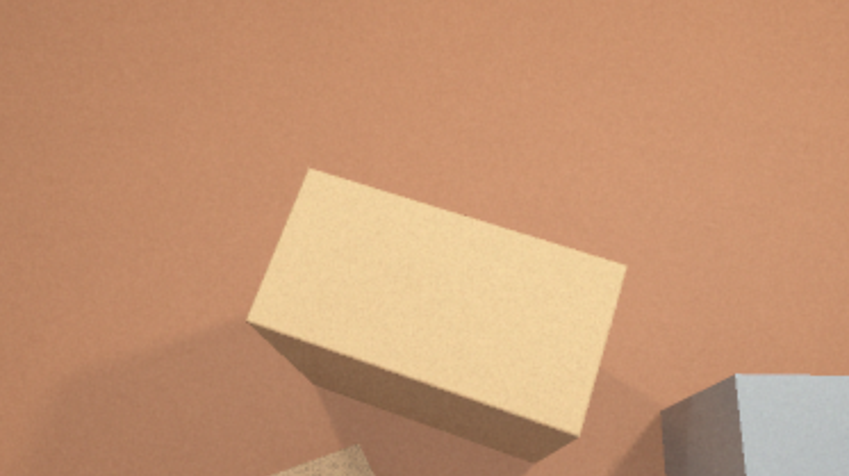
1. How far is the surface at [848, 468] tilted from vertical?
90 deg
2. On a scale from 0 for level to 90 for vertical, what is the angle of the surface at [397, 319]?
0 deg
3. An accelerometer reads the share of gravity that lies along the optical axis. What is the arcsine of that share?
72 deg
